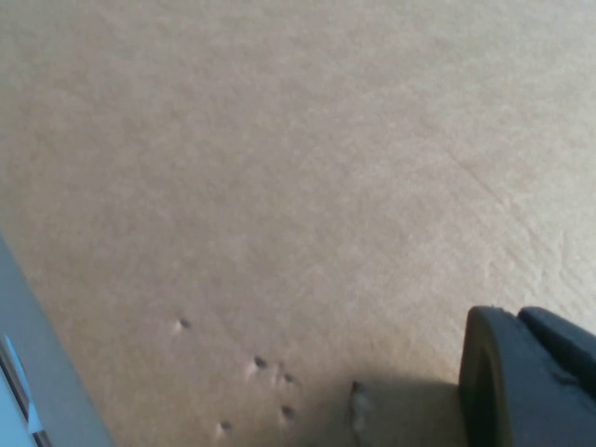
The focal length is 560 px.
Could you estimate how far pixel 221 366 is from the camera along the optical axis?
0.376ft

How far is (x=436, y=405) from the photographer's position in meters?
0.121

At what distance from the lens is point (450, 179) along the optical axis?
0.541 ft

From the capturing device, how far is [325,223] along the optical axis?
0.469ft

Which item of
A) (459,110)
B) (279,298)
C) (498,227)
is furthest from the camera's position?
(459,110)

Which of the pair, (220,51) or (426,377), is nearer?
(426,377)

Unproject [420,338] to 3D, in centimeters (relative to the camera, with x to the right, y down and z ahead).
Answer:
(3.0, 2.5, 13.0)

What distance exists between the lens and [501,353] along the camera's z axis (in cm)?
9.4

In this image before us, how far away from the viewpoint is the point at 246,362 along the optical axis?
11.6 cm

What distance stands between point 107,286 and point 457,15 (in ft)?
0.568

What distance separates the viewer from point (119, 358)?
0.111 m

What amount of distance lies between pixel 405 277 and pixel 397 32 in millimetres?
105

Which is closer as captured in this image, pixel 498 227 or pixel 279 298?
pixel 279 298

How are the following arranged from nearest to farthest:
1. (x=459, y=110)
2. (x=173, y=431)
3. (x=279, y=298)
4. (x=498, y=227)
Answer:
(x=173, y=431)
(x=279, y=298)
(x=498, y=227)
(x=459, y=110)

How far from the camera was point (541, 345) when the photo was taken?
0.322 ft

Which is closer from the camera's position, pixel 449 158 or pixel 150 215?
pixel 150 215

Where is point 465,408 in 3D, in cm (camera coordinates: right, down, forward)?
(3.5, 3.6, 11.7)

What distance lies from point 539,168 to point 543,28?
0.281ft

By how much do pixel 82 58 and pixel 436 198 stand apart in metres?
0.105

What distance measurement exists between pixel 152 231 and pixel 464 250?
80mm

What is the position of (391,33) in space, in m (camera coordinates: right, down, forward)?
(0.035, -0.070, 0.202)

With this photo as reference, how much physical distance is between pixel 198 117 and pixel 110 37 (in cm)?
3.8

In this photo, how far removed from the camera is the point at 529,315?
11.1 centimetres
